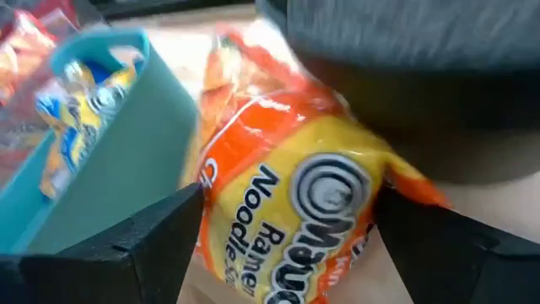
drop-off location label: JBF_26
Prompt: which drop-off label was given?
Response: JBF_26

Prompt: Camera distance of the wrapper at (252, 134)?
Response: 9.5 cm

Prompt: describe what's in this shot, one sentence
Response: A gripper is around an orange and yellow ramen noodle packet, with a teal container holding a blue and yellow packet on the left and a dark grey rounded object at the upper right.

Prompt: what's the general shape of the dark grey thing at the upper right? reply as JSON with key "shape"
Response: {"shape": "round"}

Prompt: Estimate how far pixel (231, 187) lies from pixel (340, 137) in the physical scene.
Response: 4.0 cm

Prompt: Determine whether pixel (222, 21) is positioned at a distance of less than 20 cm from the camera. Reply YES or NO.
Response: NO

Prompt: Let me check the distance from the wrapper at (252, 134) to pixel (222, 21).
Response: 23.9 cm

